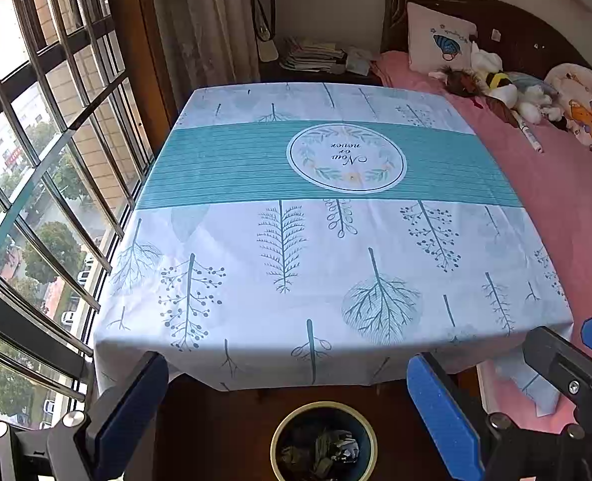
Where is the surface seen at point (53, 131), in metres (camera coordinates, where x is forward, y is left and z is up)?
(0.472, 0.505, 0.248)

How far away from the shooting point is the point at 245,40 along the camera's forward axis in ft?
3.222

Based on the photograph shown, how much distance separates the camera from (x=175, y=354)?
307 millimetres

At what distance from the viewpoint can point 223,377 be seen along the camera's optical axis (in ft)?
1.127

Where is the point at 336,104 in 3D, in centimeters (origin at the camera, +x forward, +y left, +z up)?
(62.8, -8.9, 30.0)

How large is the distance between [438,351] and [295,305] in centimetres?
17.9

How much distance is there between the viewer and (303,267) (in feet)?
1.195

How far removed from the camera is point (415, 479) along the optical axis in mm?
672

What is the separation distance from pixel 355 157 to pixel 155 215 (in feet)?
1.086

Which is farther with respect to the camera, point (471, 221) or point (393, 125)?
point (393, 125)

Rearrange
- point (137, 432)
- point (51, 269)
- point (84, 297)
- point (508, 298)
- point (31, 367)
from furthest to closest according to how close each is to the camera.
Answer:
point (84, 297) > point (51, 269) > point (31, 367) > point (508, 298) > point (137, 432)

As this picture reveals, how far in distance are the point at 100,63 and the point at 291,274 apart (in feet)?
2.479

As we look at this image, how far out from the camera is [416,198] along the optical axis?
1.452ft

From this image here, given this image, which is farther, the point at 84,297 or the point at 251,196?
the point at 84,297

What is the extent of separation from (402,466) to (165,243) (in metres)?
0.899

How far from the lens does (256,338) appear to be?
307mm

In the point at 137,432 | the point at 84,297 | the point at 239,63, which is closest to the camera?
the point at 137,432

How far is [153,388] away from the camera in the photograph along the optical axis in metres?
0.092

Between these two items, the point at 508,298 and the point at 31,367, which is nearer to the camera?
the point at 508,298

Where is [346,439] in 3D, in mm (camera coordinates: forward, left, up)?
(667, -137, -508)

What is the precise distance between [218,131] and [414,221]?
39.3 cm

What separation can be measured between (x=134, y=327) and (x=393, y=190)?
1.327 ft

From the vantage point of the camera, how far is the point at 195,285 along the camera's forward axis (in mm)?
348
